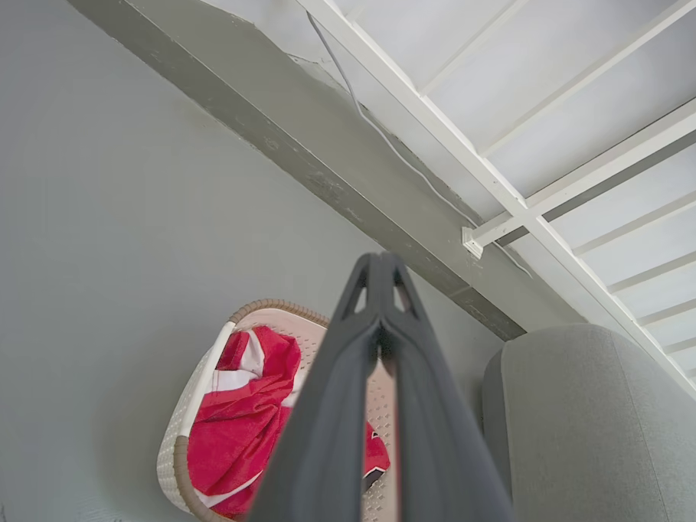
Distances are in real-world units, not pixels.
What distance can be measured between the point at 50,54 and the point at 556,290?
146.6 centimetres

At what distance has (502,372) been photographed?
747 mm

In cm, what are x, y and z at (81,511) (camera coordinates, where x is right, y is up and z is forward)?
(-25.6, -24.2, 36.7)

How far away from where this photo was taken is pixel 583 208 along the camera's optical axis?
105.1cm

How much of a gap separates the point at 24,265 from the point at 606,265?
126.7 centimetres

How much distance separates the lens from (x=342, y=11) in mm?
667

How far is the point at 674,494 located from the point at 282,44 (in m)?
1.087

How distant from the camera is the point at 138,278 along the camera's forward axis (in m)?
0.496

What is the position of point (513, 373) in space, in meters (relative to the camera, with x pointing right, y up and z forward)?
(0.324, -0.219, 0.725)

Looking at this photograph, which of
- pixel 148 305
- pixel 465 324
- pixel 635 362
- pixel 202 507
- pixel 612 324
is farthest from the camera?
pixel 612 324

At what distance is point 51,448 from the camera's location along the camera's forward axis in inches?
14.76

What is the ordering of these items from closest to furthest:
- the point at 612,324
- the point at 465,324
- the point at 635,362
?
the point at 635,362 < the point at 465,324 < the point at 612,324

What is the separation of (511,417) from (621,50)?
2.223 feet

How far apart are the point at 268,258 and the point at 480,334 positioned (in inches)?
23.71

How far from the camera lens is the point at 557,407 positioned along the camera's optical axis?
24.28 inches

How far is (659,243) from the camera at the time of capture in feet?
3.131

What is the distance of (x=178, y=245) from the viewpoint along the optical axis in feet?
1.805

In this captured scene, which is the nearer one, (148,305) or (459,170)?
(148,305)

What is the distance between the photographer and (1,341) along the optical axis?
0.383 m

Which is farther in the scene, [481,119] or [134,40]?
[481,119]

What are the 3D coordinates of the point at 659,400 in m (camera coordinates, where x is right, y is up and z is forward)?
(0.504, -0.228, 0.576)

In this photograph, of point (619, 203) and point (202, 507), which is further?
point (619, 203)

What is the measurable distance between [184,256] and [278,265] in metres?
0.153
